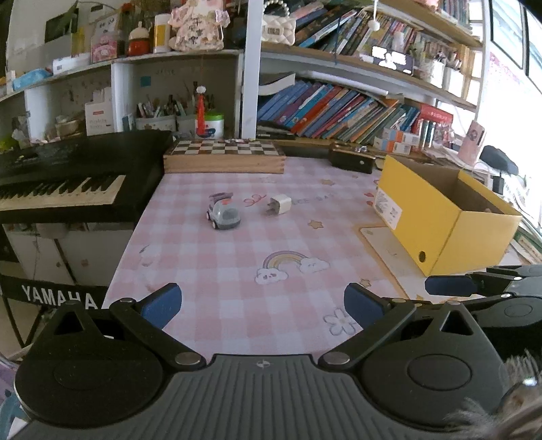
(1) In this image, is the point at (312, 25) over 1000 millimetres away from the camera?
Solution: No.
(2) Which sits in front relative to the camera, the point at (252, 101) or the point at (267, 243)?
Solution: point at (267, 243)
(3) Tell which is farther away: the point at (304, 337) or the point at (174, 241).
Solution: point at (174, 241)
